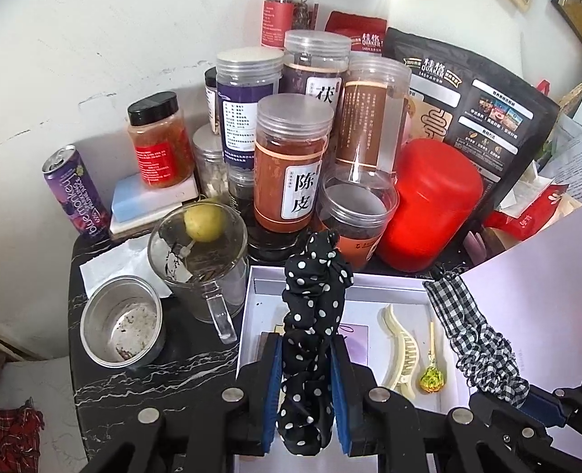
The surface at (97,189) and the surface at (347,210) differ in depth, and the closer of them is the surface at (347,210).
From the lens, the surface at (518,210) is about 292 millimeters away.
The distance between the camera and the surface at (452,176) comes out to 237 millimeters.
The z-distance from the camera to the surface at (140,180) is 329 millimeters.
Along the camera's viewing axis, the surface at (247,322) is 250 millimeters out.
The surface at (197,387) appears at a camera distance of 239 millimeters.
